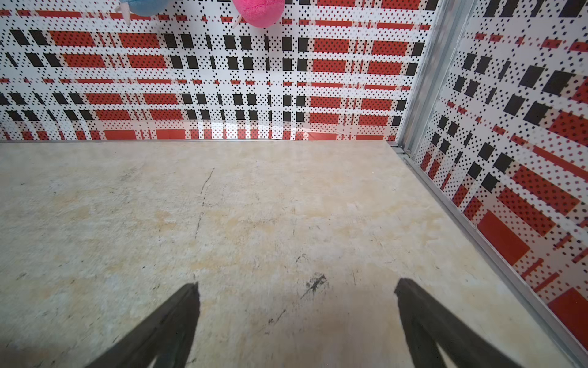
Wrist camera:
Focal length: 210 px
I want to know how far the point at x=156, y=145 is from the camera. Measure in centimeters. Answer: The depth is 42.8 centimeters.
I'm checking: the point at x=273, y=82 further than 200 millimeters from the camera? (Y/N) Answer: Y.
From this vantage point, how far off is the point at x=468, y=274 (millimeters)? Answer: The camera is 227 millimeters from the point at x=468, y=274.
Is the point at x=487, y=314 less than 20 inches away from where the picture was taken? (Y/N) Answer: Y.
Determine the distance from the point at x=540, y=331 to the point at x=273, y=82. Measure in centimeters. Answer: It's about 49.5 centimeters.
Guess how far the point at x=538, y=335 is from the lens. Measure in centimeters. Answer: 18.5 centimeters from the camera.
